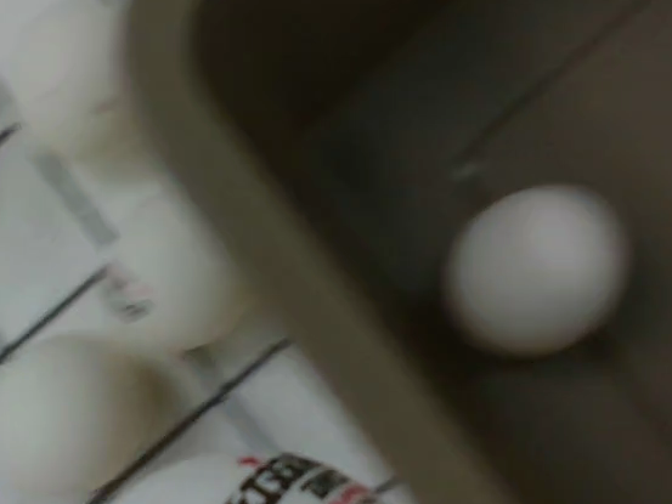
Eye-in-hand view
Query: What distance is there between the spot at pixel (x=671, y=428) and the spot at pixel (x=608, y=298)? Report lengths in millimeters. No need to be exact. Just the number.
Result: 46
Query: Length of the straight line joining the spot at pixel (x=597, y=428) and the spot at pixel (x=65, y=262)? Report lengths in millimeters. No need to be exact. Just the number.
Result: 148
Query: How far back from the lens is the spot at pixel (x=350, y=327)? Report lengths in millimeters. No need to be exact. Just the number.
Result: 204
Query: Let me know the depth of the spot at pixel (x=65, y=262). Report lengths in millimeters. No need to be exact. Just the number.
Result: 297
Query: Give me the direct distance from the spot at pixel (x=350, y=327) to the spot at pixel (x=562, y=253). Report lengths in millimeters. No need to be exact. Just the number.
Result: 79
